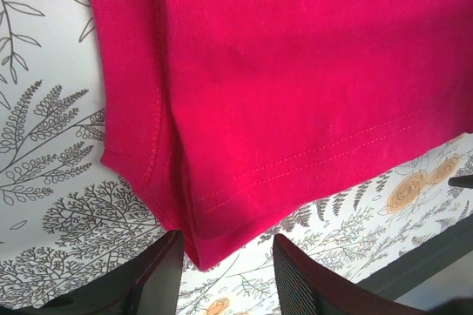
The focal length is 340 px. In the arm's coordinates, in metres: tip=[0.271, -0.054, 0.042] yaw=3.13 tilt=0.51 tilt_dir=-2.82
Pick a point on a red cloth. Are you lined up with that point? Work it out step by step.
Red cloth: pixel (261, 99)
Spot straight below the gripper: (215, 224)
Offset right in the picture ≈ 0.026 m
Offset up in the picture ≈ 0.051 m
Picture right, in the arm's axes = (cos(yaw), sin(yaw)) = (cos(3.13), sin(3.13)) = (-1.000, 0.012)
Picture up, in the arm's axes = (-sin(yaw), cos(yaw)) = (-0.012, -1.000)
Move = offset right × picture right + offset up × picture up = 0.026 × (-1.000, 0.012) + 0.051 × (-0.012, -1.000) = (-0.027, -0.051) m
New position = tip + move = (0.271, -0.054) + (-0.027, -0.051) = (0.244, -0.105) m
Distance to move = √((-0.027)² + (-0.051)²) = 0.058 m
Lined up (within 0.02 m)? 0.058 ≥ 0.02, so no
